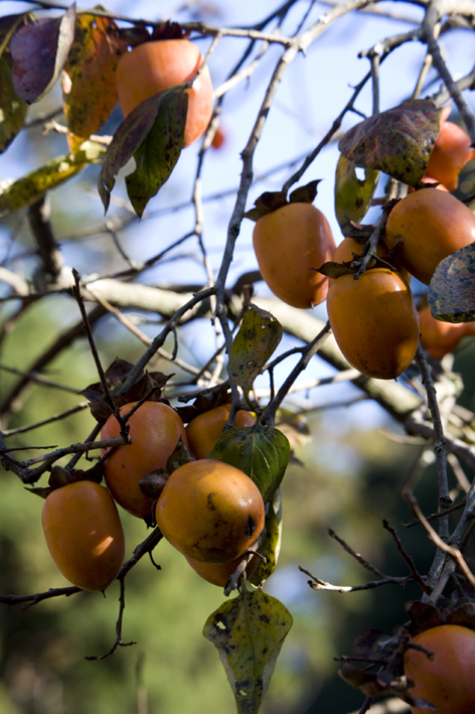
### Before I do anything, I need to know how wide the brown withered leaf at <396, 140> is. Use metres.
0.047 metres

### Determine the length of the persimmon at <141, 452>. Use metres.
0.064 metres

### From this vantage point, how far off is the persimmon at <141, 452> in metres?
0.528 metres

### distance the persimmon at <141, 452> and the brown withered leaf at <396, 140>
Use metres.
0.242 metres

